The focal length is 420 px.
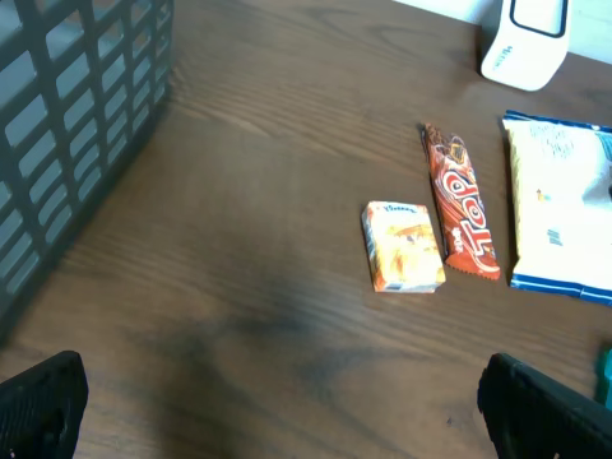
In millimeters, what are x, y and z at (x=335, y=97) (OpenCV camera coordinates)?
(32, -143, 452)

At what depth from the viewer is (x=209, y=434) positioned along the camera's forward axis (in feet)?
0.837

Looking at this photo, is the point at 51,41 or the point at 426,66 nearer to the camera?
the point at 51,41

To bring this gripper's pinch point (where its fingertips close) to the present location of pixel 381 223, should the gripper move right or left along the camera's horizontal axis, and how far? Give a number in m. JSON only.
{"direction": "right", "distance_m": 0.069}

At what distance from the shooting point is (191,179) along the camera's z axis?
0.351 m

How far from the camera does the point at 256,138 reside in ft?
1.293

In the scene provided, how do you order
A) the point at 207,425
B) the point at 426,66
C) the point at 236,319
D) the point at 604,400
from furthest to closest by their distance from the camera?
1. the point at 426,66
2. the point at 604,400
3. the point at 236,319
4. the point at 207,425

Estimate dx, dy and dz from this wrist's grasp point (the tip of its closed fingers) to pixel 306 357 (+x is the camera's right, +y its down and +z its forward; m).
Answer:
(0.007, 0.057, 0.201)

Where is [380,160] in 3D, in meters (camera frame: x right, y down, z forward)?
(0.073, -0.069, 0.416)

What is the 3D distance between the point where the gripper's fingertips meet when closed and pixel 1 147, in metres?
0.161

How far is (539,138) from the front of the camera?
451mm

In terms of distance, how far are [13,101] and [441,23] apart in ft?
1.886

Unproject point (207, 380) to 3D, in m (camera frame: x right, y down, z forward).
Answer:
(-0.066, 0.101, 0.271)

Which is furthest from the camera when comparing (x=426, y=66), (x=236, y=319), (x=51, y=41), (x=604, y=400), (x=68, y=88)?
(x=426, y=66)

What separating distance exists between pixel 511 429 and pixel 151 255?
10.71 inches

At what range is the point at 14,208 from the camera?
198mm

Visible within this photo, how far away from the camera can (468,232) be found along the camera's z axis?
37.0cm

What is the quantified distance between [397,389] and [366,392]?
23 mm

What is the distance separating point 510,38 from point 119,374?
0.534m

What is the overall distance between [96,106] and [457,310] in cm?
30.4

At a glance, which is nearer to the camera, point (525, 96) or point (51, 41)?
point (51, 41)

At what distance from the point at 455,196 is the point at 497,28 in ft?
0.834

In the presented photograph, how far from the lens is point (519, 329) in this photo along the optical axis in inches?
13.82

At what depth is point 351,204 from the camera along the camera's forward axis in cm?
37.8

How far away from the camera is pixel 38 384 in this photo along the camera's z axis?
3.01 inches

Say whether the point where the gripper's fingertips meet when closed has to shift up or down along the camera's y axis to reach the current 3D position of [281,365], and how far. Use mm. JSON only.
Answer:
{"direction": "down", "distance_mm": 61}

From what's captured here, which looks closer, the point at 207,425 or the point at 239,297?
the point at 207,425
